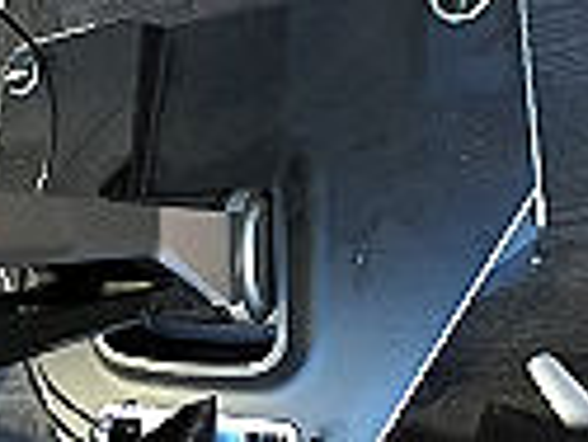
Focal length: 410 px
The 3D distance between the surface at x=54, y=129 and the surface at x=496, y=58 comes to 51.5 cm.
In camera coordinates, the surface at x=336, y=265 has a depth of 38.8 cm.
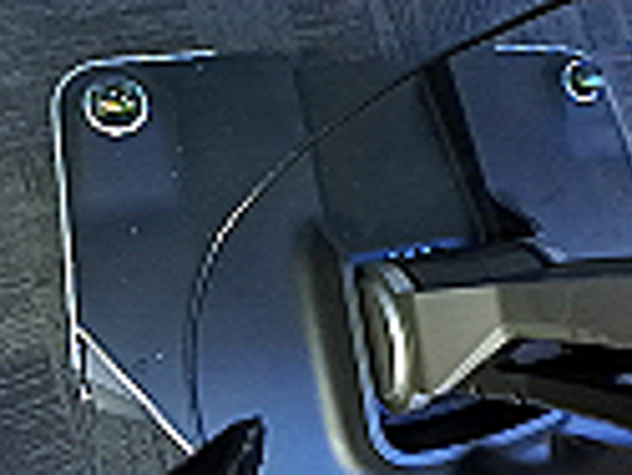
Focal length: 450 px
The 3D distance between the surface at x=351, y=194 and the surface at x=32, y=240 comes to 45.0 cm.
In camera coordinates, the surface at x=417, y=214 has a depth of 49.1 cm.
